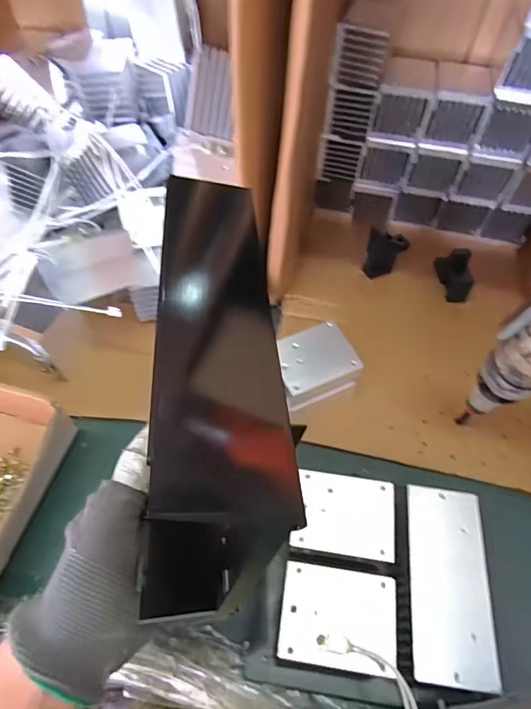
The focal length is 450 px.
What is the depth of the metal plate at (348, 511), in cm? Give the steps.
Edge pixels: (290, 534), (394, 549)
Physical size ~ 7.6 cm
Size in the image = sqrt((394 - 290)**2 + (549 - 534)**2) = 105 px
Depth = focal length * physical size / size in the image = 450 * 7.6 / 105 = 32.6 cm
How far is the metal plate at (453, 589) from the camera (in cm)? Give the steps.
Edge pixels: (449, 490), (458, 689)
Physical size ~ 13.2 cm
Size in the image = sqrt((458 - 449)**2 + (689 - 490)**2) = 199 px
Depth = focal length * physical size / size in the image = 450 * 13.2 / 199 = 29.8 cm
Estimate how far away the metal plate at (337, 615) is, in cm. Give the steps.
Edge pixels: (281, 611), (396, 628)
Physical size ~ 7.4 cm
Size in the image = sqrt((396 - 281)**2 + (628 - 611)**2) = 116 px
Depth = focal length * physical size / size in the image = 450 * 7.4 / 116 = 28.7 cm
